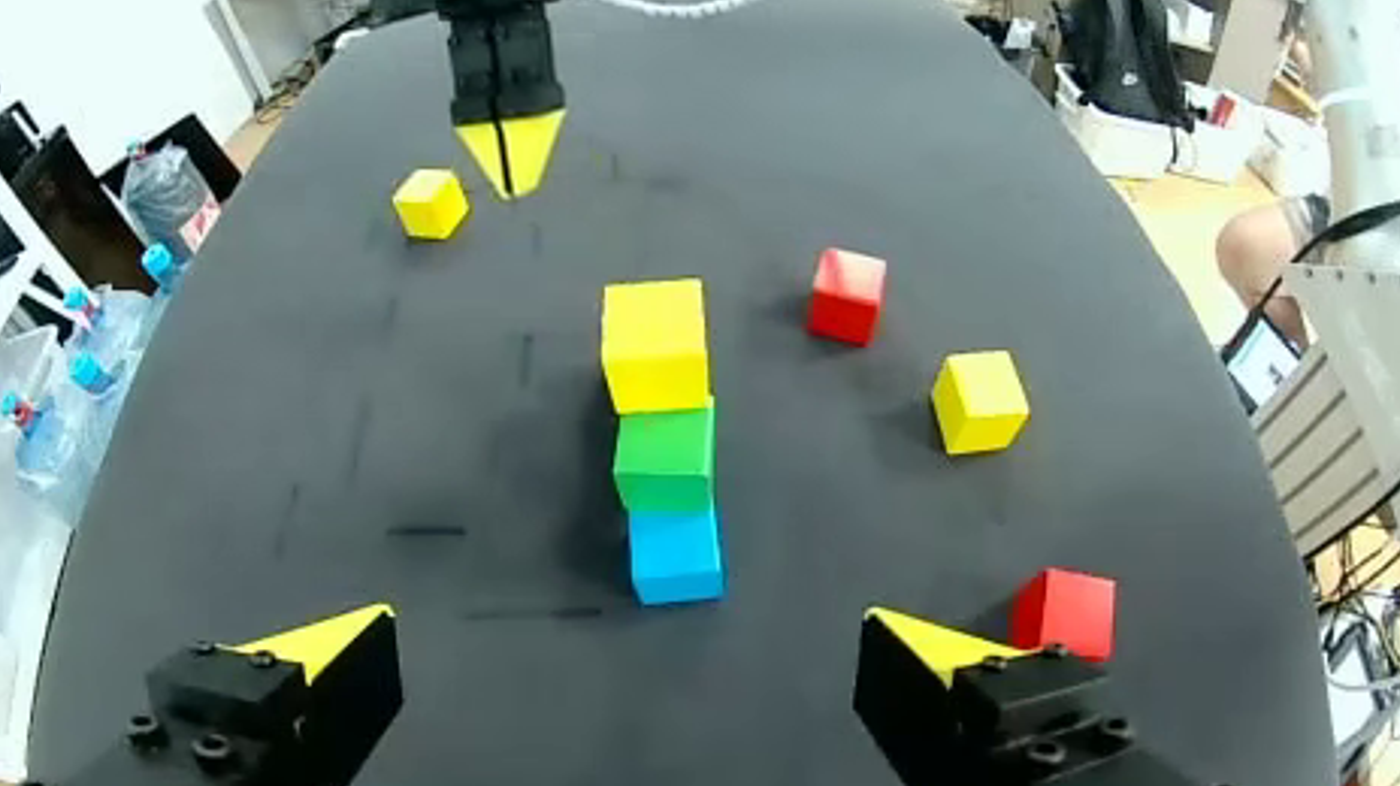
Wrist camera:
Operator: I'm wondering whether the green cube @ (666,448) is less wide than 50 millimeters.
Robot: yes
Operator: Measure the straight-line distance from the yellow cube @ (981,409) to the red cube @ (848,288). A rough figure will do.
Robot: 79 millimeters
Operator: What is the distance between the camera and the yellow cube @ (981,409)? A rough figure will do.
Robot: 218 millimeters
